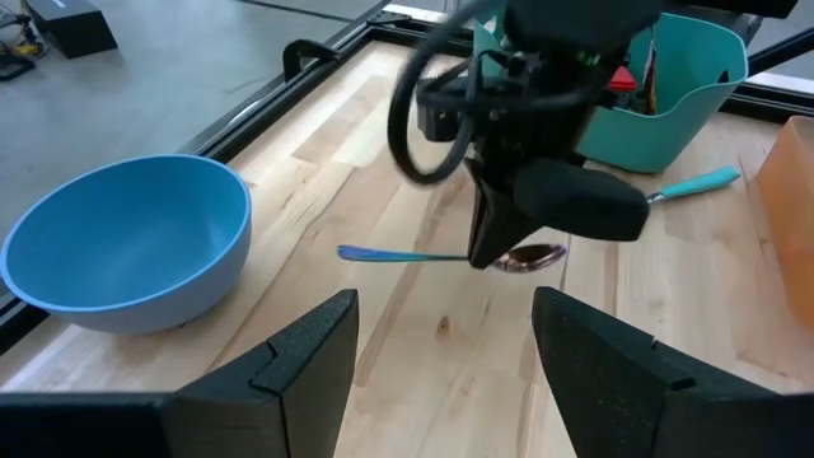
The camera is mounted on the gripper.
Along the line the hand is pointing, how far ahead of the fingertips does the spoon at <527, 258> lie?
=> 22.0 cm in the pointing direction.
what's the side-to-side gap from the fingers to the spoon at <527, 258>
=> About 8.6 cm right.
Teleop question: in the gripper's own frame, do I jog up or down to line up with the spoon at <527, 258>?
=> It's down in the gripper's frame.
